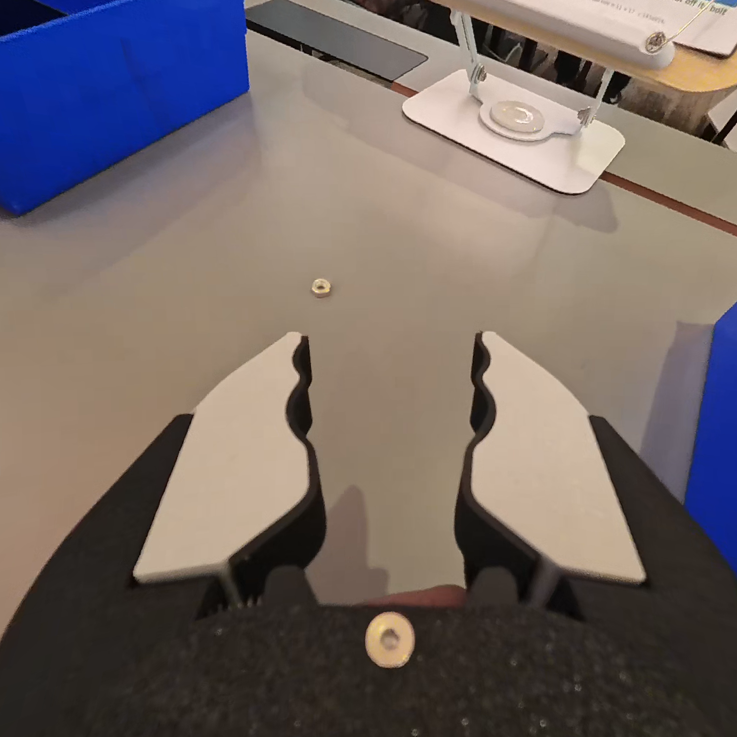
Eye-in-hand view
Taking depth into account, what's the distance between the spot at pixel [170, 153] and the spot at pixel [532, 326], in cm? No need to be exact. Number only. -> 35
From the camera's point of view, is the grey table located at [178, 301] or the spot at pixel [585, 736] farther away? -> grey table located at [178, 301]
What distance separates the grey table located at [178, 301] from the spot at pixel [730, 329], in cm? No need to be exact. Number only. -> 39
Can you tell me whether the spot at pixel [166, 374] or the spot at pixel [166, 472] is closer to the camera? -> spot at pixel [166, 472]
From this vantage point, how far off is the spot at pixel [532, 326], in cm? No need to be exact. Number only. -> 29
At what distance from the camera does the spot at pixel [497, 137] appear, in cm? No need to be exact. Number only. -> 42
